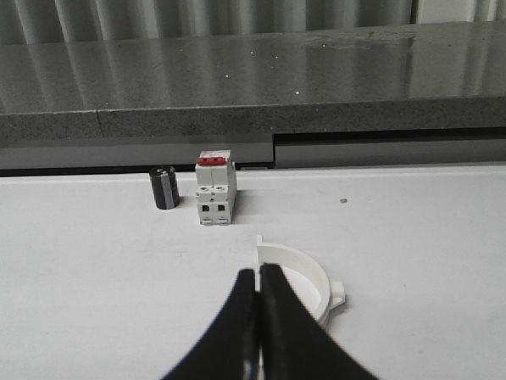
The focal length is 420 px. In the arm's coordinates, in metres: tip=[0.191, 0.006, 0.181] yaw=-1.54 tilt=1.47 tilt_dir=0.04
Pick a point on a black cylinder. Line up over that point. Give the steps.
Black cylinder: at (162, 176)
Going straight down, the gripper lands: below the picture
Error right in the picture: about -0.123 m
Error up in the picture: about 0.350 m
Picture right, in the arm's axes = (cos(yaw), sin(yaw)) = (cos(-1.54), sin(-1.54)) = (0.031, -1.000)
Picture up, in the arm's axes = (-sin(yaw), cos(yaw)) = (1.000, 0.031)
Move = error right * picture right + error up * picture up = -0.123 * (0.031, -1.000) + 0.350 * (1.000, 0.031) = (0.346, 0.134) m
Target = tip + move = (0.191, 0.006) + (0.346, 0.134) = (0.537, 0.140) m
Distance to move = sqrt(0.346^2 + 0.134^2) = 0.371 m
Lined up before moving (within 0.02 m)? 0.371 >= 0.02, so no
